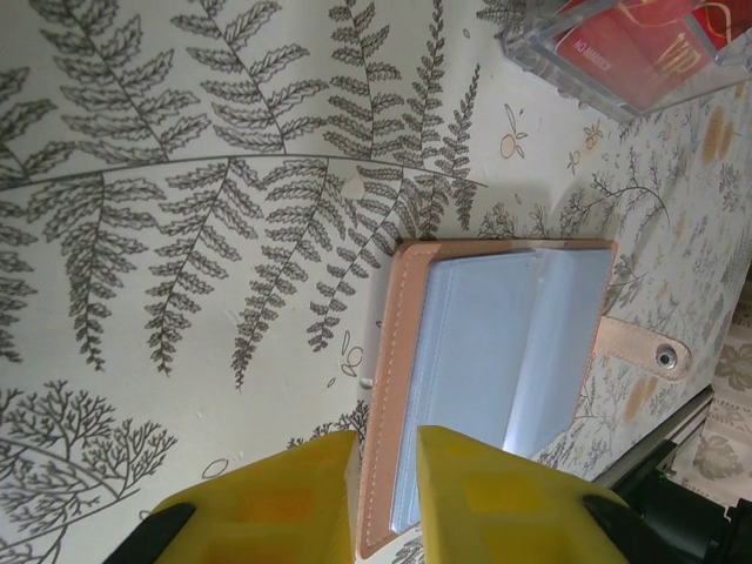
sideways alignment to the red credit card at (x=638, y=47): 8.3 centimeters to the right.
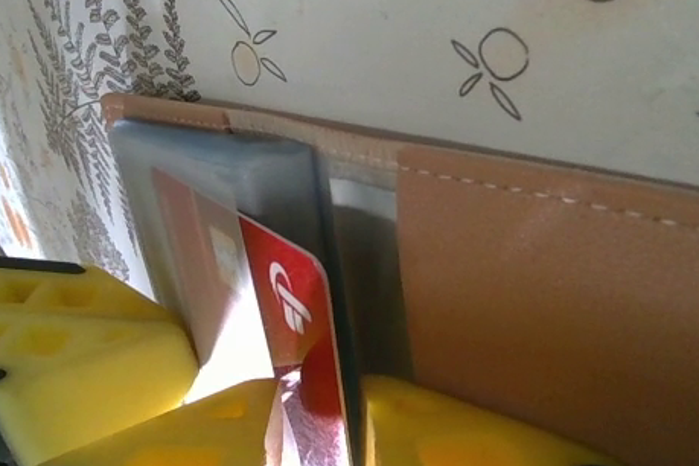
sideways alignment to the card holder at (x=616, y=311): 3.0 centimeters to the right.
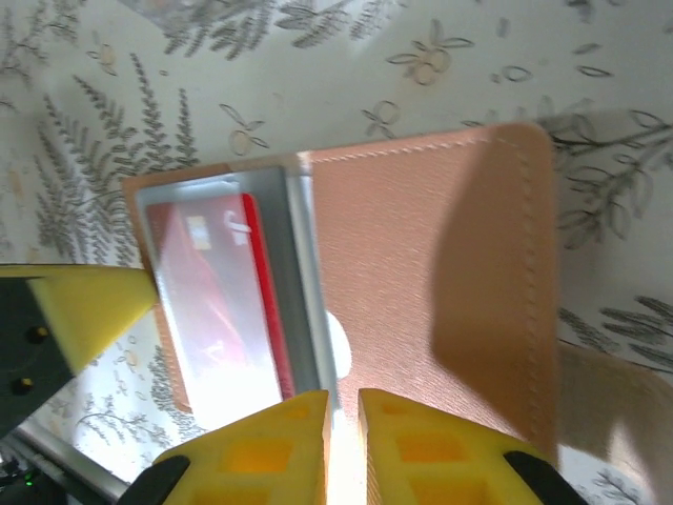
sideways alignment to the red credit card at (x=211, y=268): 4.2 centimeters to the left.
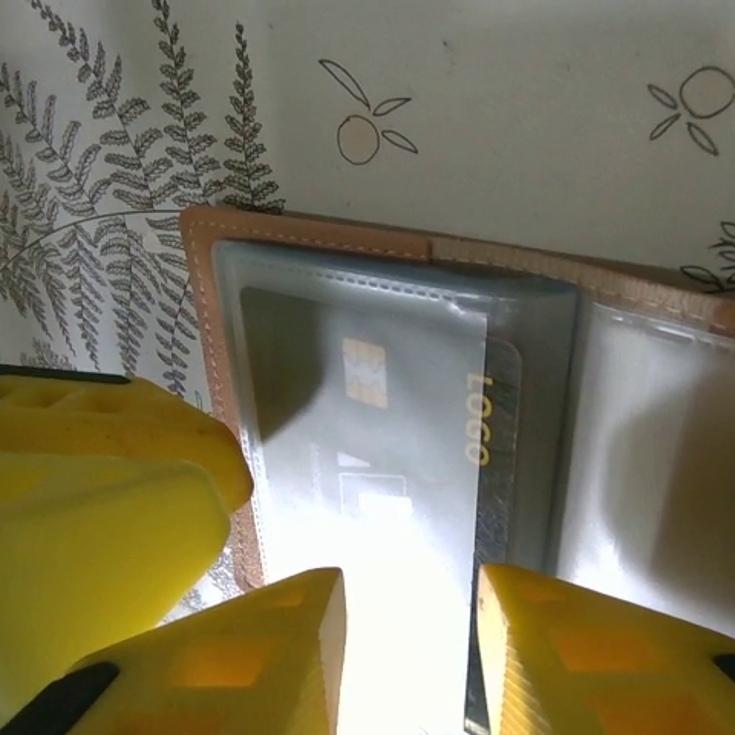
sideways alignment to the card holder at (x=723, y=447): 4.1 centimeters to the right.
